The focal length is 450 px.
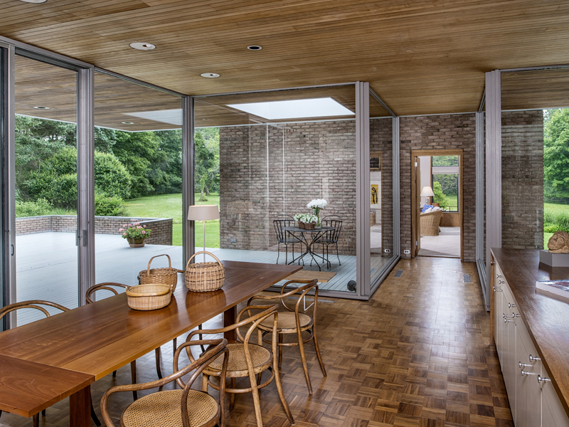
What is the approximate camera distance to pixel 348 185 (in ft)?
19.6

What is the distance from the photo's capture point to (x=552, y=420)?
154 cm

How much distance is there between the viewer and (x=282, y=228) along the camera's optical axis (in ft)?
20.6

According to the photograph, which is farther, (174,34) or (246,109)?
(246,109)

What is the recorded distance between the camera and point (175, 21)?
3525 millimetres

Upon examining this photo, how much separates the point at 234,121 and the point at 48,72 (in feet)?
8.49

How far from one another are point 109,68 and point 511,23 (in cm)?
404

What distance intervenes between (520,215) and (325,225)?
2.36 metres

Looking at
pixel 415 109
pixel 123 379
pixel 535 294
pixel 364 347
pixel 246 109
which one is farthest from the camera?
pixel 415 109

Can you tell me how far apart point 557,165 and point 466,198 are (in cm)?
397

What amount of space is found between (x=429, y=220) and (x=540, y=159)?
9.19 meters

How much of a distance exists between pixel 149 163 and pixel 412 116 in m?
5.66

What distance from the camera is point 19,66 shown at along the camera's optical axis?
402 centimetres

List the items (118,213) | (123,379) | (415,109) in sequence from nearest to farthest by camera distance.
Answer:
(123,379) < (118,213) < (415,109)

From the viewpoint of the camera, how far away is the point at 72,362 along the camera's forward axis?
1.88 m

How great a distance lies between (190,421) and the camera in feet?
6.45

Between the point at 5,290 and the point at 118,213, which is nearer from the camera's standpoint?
the point at 5,290

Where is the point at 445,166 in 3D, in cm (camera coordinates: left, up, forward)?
(-687, 199, 1912)

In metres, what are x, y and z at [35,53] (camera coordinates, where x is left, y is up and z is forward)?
(2.31, 1.49, 4.16)

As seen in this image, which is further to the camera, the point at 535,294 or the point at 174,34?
the point at 174,34

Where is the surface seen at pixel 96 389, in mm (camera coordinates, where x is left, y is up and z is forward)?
(1372, -1283, 3268)

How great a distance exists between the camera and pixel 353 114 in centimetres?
588

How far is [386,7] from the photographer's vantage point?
3219 millimetres
